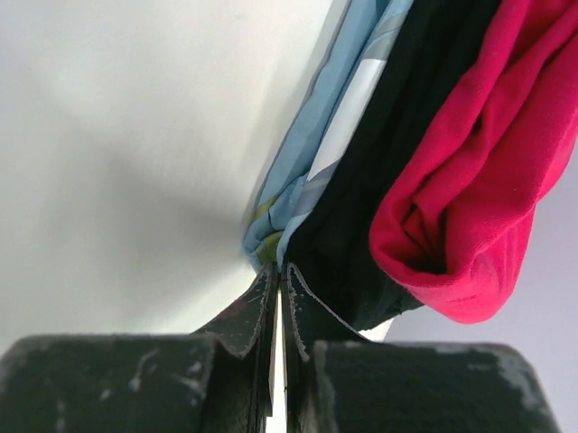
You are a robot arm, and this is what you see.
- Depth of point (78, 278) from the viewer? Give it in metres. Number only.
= 0.100
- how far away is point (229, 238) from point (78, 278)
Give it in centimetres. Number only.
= 5.6
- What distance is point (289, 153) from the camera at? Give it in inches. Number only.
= 5.5
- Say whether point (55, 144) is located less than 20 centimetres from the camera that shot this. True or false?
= true
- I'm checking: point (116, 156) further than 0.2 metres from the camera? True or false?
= false
